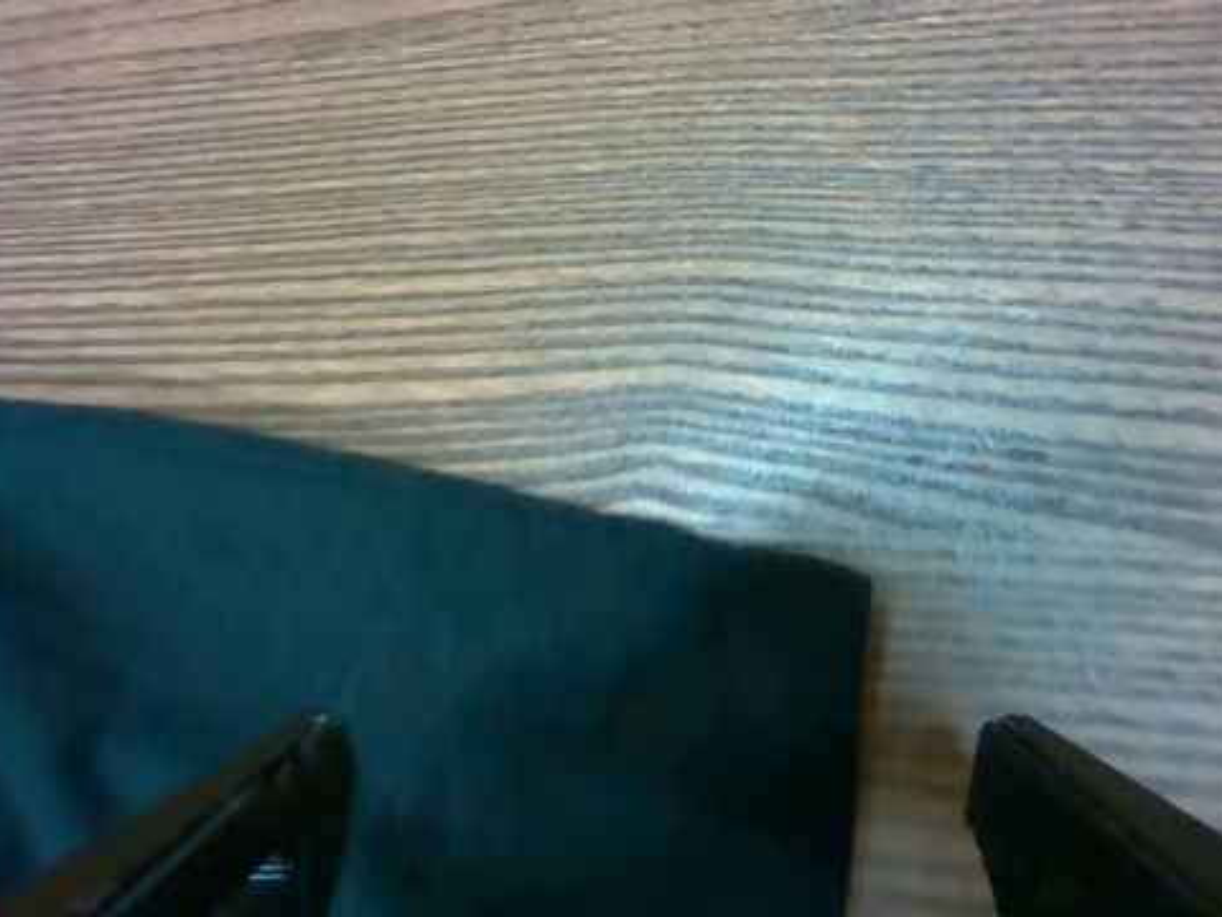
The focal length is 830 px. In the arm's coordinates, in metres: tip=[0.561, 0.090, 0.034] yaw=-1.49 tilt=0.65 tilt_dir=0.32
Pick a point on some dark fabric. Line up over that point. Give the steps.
Dark fabric: pixel (143, 582)
Where the gripper would land: (702, 721)
Error right in the picture ≈ -0.110 m
Error up in the picture ≈ 0.022 m
Picture right, in the arm's axes = (cos(yaw), sin(yaw)) = (cos(-1.49), sin(-1.49)) = (0.081, -0.997)
Picture up, in the arm's axes = (-sin(yaw), cos(yaw)) = (0.997, 0.081)
Move = error right × picture right + error up × picture up = -0.110 × (0.081, -0.997) + 0.022 × (0.997, 0.081) = (0.013, 0.111) m
New position = tip + move = (0.561, 0.090) + (0.013, 0.111) = (0.574, 0.201) m
Length of the move = √(0.013² + 0.111²) = 0.112 m
Lined up before moving (within 0.02 m)? 0.112 ≥ 0.02, so no
